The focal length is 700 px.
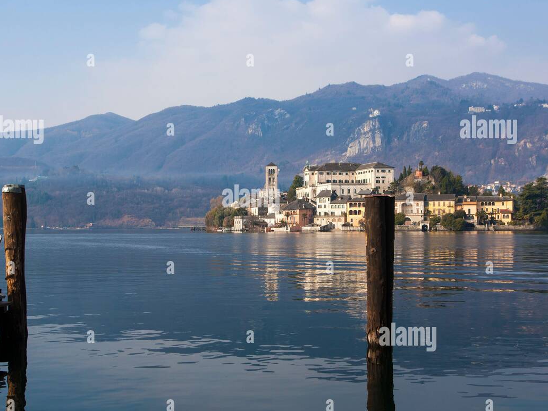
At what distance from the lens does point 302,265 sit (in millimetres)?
68126

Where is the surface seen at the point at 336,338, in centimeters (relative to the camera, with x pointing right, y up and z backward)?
(226, -485, -2536)

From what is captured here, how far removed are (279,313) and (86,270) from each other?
3261 cm

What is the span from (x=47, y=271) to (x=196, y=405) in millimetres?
46777

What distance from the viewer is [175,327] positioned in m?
28.3

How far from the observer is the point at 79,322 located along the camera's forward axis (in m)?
29.3

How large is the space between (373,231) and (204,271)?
142 ft

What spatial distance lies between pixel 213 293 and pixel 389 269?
23.9 m

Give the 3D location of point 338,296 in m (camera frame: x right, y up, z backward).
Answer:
(3.56, -5.07, -38.77)

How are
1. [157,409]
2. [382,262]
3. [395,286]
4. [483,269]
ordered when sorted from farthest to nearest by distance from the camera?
[483,269]
[395,286]
[382,262]
[157,409]

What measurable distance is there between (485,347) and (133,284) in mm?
28893

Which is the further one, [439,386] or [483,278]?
[483,278]

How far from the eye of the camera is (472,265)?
209ft

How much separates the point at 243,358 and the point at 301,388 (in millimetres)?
4425

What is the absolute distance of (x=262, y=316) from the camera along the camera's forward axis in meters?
31.5

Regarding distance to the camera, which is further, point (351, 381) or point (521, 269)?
point (521, 269)

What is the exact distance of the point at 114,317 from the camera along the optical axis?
102 ft

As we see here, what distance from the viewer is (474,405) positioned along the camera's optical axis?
16.8 meters

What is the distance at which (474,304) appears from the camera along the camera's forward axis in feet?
115

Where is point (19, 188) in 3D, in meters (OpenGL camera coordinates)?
(-8.13, 0.55, -22.14)

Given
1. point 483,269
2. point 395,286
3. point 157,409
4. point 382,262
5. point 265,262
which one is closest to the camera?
point 157,409

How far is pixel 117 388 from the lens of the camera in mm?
18006

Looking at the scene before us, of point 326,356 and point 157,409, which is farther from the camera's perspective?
point 326,356
